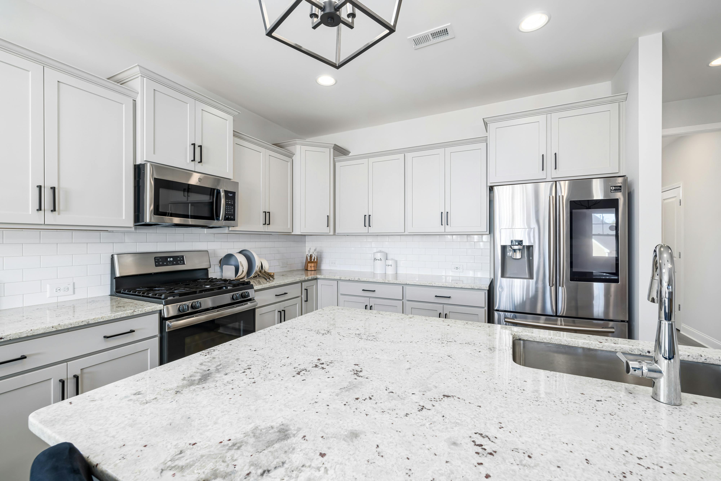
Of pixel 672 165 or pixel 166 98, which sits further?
pixel 672 165

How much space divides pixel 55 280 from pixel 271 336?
1762 mm

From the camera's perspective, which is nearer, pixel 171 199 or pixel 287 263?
pixel 171 199

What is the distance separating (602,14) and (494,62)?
72 cm

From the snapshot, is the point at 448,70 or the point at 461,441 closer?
the point at 461,441

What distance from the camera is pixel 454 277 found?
3492mm

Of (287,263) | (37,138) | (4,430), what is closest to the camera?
(4,430)

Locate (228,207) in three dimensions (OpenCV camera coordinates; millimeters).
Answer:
(-1145, -287, 2816)

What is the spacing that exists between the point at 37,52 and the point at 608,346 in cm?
303

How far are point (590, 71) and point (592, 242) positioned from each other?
147 centimetres

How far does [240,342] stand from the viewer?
47.7 inches

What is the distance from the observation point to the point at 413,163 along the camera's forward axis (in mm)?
3512

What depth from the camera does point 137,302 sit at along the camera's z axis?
2.08 m

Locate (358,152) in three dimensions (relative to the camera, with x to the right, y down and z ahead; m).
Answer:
(-0.03, -1.14, 4.18)

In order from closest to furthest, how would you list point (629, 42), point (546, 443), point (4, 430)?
point (546, 443)
point (4, 430)
point (629, 42)

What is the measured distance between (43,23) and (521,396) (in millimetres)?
3206

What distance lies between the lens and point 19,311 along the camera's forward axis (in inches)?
71.4

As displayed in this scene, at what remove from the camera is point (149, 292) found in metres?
2.16

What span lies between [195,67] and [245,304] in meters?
1.99

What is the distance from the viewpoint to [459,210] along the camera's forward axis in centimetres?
328

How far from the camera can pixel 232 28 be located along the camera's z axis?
219 centimetres

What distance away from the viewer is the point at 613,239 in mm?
2389

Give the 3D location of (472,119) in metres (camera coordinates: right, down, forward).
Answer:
(1.20, -1.30, 3.49)
